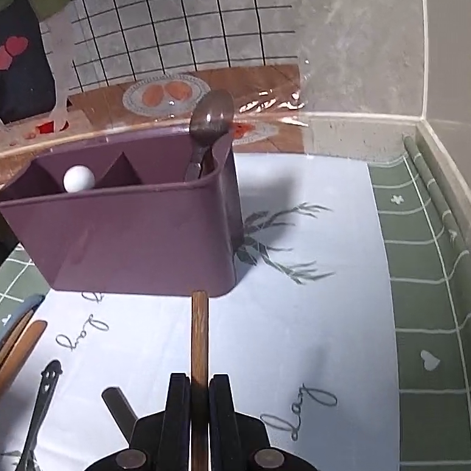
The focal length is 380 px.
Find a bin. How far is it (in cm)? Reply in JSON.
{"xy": [134, 229], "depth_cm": 25.2}
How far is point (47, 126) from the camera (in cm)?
49.2
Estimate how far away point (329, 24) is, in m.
0.308
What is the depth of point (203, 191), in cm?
22.1
